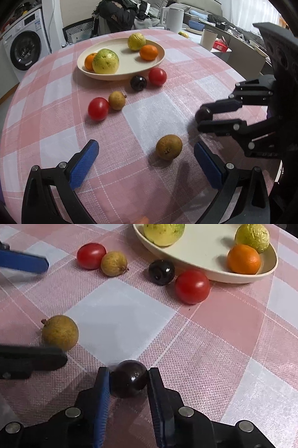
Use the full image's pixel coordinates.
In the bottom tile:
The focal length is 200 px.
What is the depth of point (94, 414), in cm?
7.5
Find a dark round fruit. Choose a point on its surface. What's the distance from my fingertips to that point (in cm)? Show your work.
Where the fingertips would meet: at (128, 382), depth: about 12.9 cm
Dark round fruit: at (130, 376), depth: about 11.1 cm
Ahead = object depth - fingertip depth = 11.1 - 12.9 = -1.8 cm
Right of the fingertips: about 0.1 cm
Down from the fingertips: about -0.8 cm
Total distance = sqrt(ahead^2 + right^2 + down^2) = sqrt((-1.8)^2 + 0.1^2 + (-0.8)^2) = 2.0 cm
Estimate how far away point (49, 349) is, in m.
0.11
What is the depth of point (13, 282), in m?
0.20
